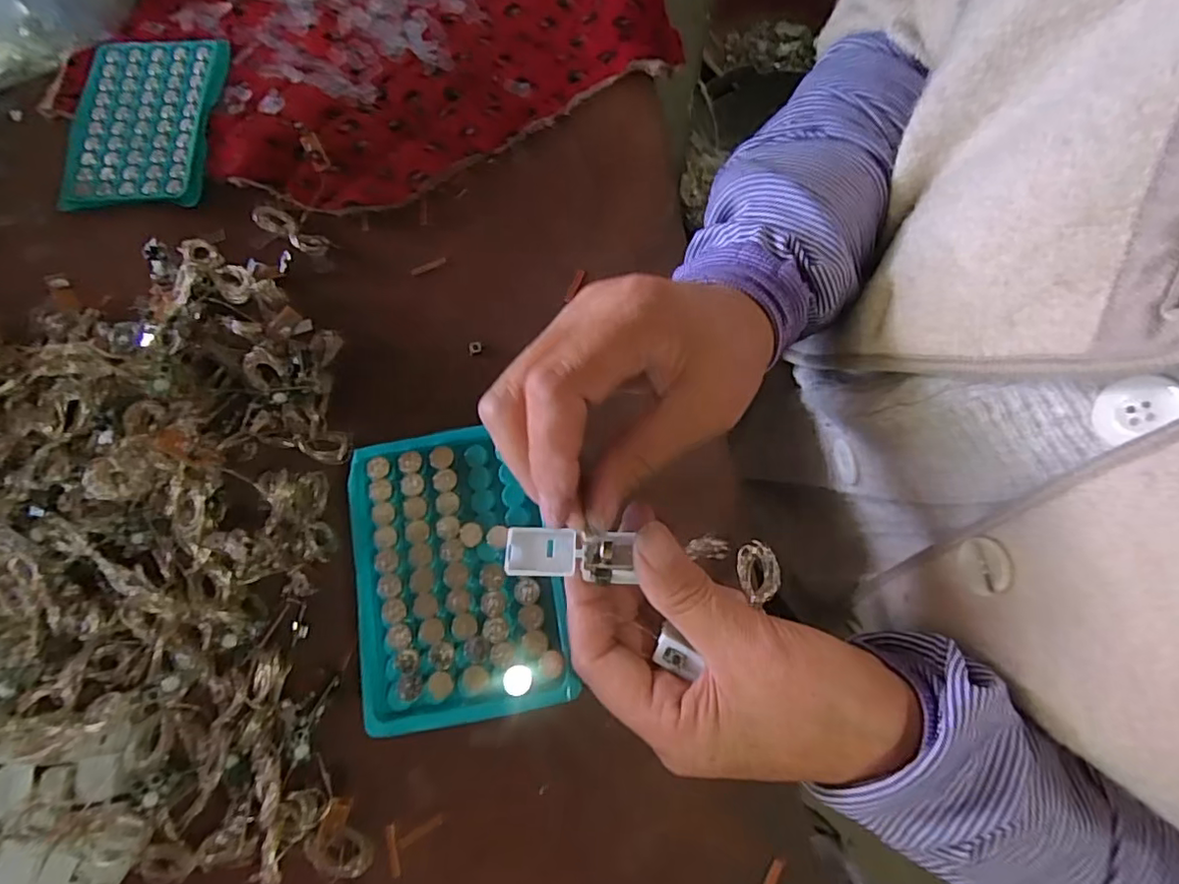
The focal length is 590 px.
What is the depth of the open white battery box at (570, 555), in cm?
23.4
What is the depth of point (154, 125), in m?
0.387
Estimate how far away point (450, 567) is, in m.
0.274
